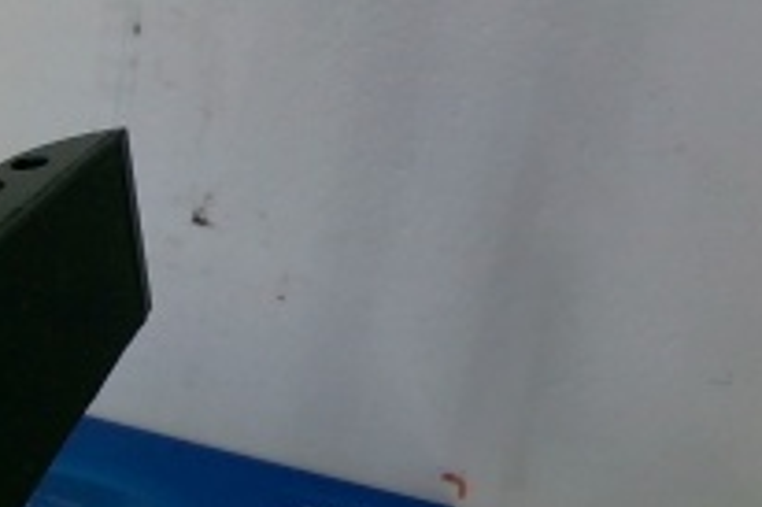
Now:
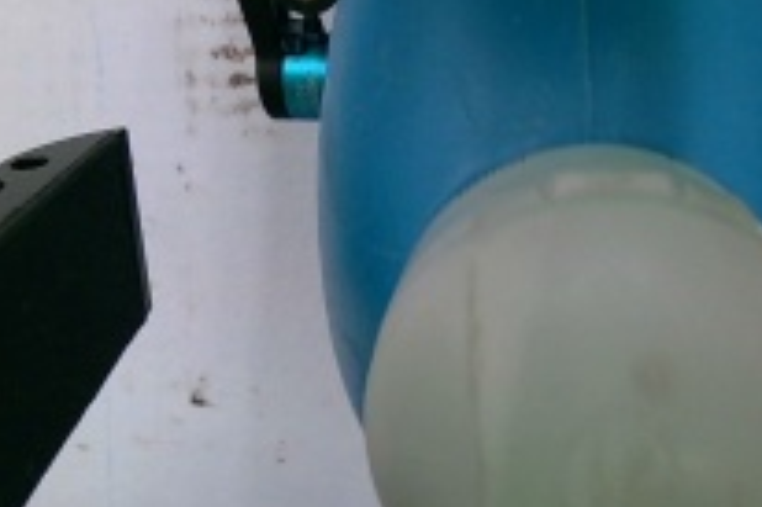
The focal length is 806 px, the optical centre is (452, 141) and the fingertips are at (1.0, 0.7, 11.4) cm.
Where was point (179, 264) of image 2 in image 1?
[201, 64]
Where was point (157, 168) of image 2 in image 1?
out of view
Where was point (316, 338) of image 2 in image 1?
[336, 164]
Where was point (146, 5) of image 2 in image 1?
out of view
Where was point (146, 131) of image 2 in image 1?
out of view
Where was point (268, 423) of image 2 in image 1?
[272, 254]
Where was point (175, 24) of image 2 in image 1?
out of view
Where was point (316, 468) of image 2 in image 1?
[317, 310]
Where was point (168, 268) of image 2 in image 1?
[188, 71]
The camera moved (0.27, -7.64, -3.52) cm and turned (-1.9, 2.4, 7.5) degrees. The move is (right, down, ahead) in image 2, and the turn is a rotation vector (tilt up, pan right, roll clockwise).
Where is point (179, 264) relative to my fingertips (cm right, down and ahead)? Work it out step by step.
Same point in image 1: (201, 64)
Lens distortion: small
With the camera's turn undone = (201, 64) rotated by (1.9, -2.4, -7.5) degrees = (153, 72)
Parallax in y = 72 − 264 = -192 px
Pixels from centre = 72 − 141 = -69 px
Depth = (focal length × move down − pixels from centre × move ahead) / parallax = (806 × (-7.64) − (-69) × (-3.52)) / (-192) = (-6157.84 − 242.88) / (-192) = -6400.72 / (-192) = 33.3 cm
Right of the camera = (x − centre x) × depth / focal length = (179 − 452) × 33.3 / 806 = -11.3 cm
Down from the camera = (y − centre y) × depth / focal length = (264 − 141) × 33.3 / 806 = 5.1 cm
From the fingertips = (right, down, depth) − fingertips = (-11.3, 5.1, 33.3) − (1.0, 0.7, 11.4) = (-12.3, 4.4, 21.9) cm
Would the fingertips close on that exact spot? no
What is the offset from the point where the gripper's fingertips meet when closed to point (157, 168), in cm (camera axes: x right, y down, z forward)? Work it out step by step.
Same point in image 1: out of view, so can't triangulate
Depth by eye ≈ 32.9 cm
Right of the camera = (x − centre x) × depth / focal length = (157 − 452) × 32.9 / 806 = -12.0 cm
Down from the camera = (y − centre y) × depth / focal length = (168 − 141) × 32.9 / 806 = 1.1 cm
From the fingertips = (right, down, depth) − fingertips = (-12.0, 1.1, 32.9) − (1.0, 0.7, 11.4) = (-13.0, 0.4, 21.5) cm
Would the fingertips close on that exact spot? no
